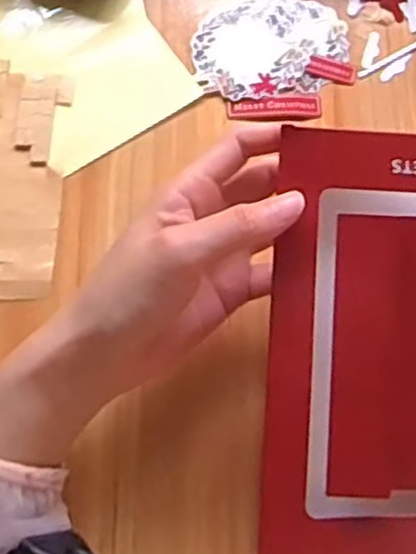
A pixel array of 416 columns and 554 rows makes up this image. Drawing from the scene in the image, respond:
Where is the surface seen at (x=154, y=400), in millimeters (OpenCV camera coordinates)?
(-27, 63, 401)

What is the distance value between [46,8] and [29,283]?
0.180 m

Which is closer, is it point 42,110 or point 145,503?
point 145,503

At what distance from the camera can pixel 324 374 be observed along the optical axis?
13.17 inches

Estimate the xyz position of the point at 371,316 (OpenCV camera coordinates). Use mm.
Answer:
(75, 18, 337)

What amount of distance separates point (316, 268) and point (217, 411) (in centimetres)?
10.8

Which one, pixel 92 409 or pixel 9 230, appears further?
pixel 9 230

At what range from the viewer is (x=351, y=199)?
330 millimetres

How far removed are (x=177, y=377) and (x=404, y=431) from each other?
121 millimetres

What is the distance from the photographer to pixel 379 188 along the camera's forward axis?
331 mm

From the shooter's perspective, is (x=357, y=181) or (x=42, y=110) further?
(x=42, y=110)

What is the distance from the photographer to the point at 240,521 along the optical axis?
15.18 inches

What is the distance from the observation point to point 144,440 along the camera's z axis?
0.396 m

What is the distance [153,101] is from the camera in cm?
44.2

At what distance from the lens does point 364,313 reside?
0.336 meters

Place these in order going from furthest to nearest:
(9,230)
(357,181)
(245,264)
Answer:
(9,230)
(245,264)
(357,181)

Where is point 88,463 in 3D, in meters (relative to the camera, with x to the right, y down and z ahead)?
(-0.059, 0.090, 0.390)

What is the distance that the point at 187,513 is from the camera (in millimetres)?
387

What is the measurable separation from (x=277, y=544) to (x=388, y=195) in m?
0.162

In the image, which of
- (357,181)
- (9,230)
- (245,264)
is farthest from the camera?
(9,230)

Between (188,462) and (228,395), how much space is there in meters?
0.038

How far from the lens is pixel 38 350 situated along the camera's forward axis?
13.05 inches

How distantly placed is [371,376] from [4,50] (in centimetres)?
29.5
